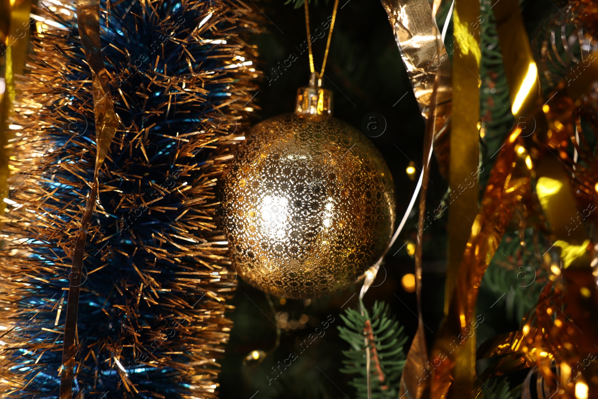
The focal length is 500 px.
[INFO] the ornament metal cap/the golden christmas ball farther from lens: the ornament metal cap
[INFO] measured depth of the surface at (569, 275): 14.0 cm
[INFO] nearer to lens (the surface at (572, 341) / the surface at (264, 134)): the surface at (572, 341)
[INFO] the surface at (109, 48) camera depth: 15.4 cm
